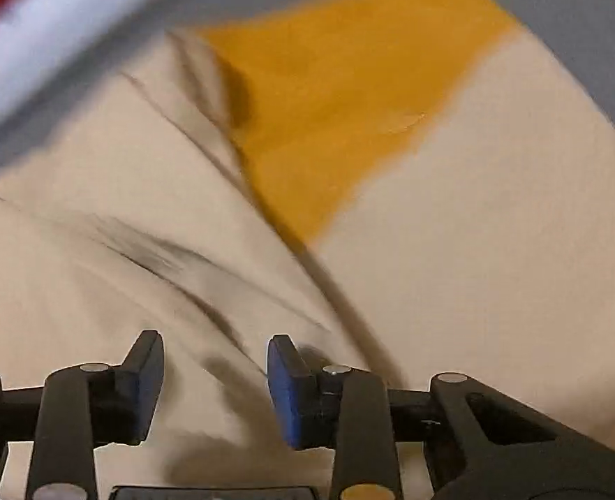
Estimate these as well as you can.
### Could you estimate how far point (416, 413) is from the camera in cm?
9.1 cm.

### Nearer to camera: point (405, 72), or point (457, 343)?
Point (457, 343).

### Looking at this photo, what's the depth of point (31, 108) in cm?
46.3 cm.

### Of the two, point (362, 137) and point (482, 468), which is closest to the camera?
Point (482, 468).

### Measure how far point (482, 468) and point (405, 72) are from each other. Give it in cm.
23.0 cm.

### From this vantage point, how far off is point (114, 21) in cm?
46.0 cm.

